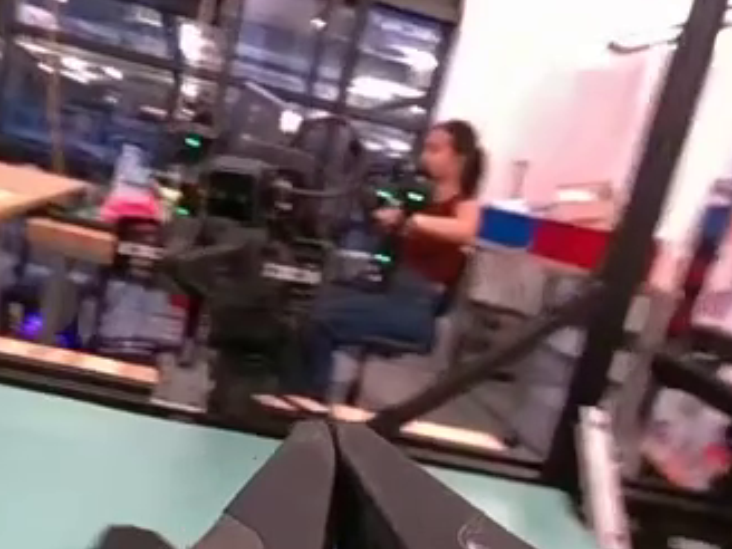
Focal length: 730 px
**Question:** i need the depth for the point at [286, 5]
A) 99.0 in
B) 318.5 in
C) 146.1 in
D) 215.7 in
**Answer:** C

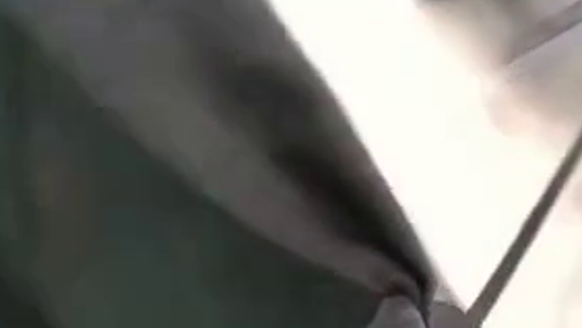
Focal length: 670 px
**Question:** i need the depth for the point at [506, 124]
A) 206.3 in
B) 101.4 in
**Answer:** B

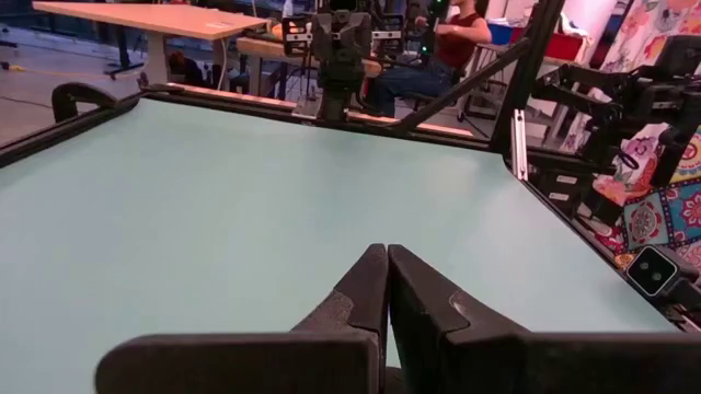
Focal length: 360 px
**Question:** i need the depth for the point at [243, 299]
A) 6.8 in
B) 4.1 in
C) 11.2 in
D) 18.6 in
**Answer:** C

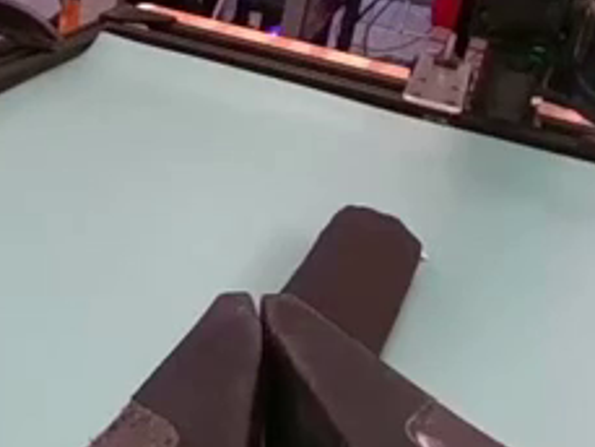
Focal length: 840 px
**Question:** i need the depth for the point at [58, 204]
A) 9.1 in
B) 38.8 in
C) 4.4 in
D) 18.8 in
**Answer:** D

